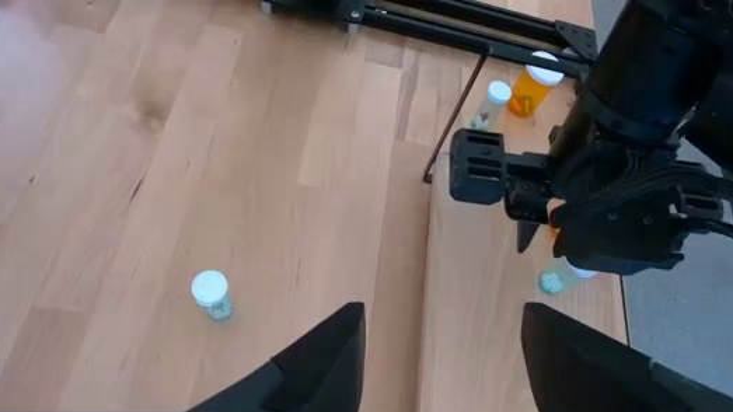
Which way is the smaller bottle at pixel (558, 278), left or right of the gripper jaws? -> It's right for the smaller bottle at pixel (558, 278).
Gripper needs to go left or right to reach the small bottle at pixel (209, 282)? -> left
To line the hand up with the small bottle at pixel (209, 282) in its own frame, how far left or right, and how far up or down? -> Move the gripper 157 mm left and 93 mm down.
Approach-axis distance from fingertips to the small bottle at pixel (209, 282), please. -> Approximately 222 mm.
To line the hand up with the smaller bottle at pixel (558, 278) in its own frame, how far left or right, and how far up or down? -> It's 144 mm right and 125 mm down.
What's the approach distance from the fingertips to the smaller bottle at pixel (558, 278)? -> Looks like 299 mm.
